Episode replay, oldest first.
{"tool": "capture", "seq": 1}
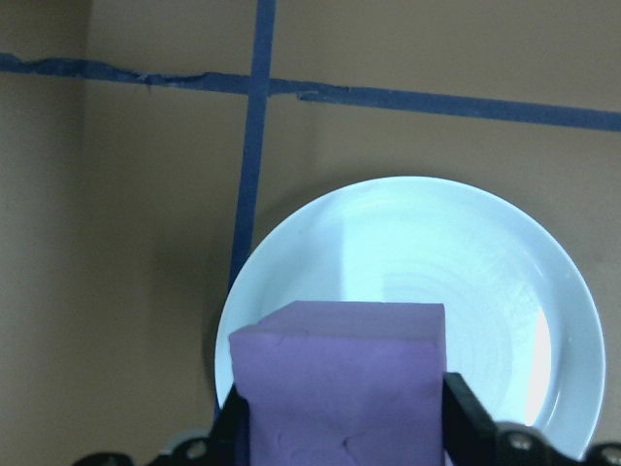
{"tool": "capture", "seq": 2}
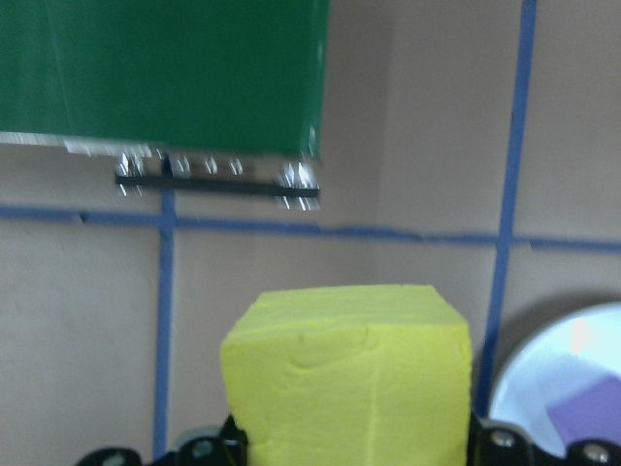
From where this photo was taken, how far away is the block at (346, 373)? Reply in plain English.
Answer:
I'd say 11.6 centimeters.
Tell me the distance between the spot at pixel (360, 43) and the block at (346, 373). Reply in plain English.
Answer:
The distance is about 25.0 centimeters.
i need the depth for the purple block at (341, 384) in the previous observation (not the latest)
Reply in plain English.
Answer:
Roughly 13.5 centimeters.
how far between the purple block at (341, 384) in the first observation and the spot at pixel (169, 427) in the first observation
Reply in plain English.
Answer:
About 15.9 centimeters, straight-line.
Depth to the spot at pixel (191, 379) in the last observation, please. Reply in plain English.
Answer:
Maybe 33.0 centimeters.
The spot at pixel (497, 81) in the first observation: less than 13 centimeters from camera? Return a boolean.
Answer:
false
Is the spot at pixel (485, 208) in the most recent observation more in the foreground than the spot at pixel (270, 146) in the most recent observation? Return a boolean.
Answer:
false
